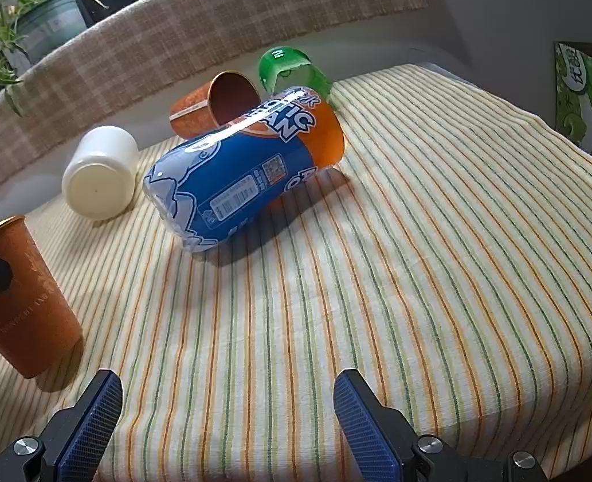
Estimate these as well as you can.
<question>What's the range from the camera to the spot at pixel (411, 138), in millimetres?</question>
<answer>Somewhere near 264 mm.</answer>
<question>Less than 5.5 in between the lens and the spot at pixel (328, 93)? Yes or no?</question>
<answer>no</answer>
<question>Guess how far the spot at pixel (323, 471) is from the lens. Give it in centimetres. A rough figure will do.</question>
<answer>It's 11 cm away.</answer>
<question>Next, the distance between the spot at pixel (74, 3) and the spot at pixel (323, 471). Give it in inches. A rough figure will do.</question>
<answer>About 29 in.</answer>
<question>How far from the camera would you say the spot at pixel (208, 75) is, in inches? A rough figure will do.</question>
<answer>I'd say 17 in.</answer>
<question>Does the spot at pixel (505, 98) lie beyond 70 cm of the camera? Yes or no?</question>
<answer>no</answer>
